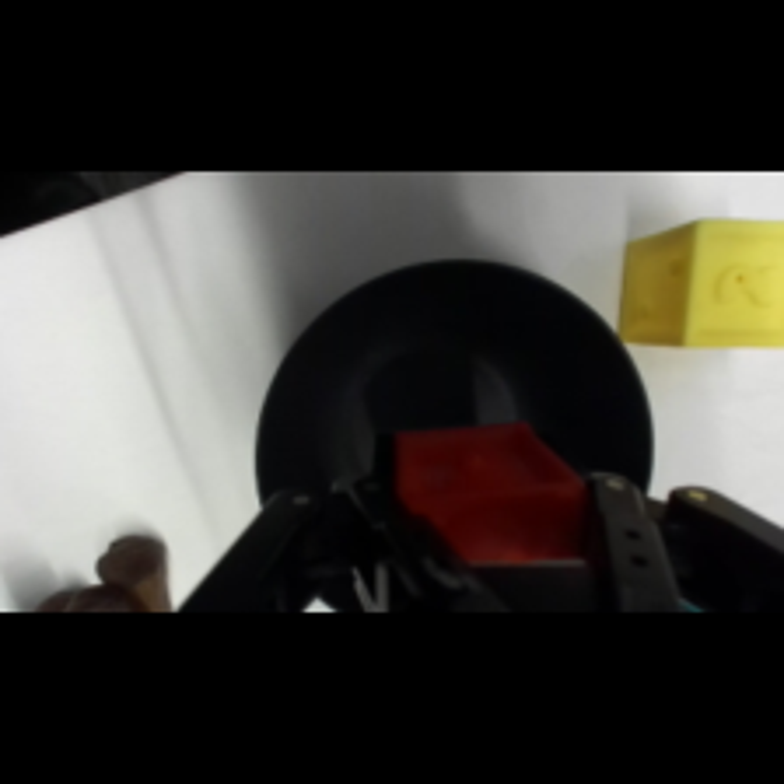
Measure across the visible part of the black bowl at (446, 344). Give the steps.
Physical size ≈ 15.7 cm
Edge pixels: (275, 383), (636, 373)
Size in the image = √((636 − 275)² + (383 − 373)²) = 361 px
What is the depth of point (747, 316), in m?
0.196
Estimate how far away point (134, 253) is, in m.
0.229
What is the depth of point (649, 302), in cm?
22.0
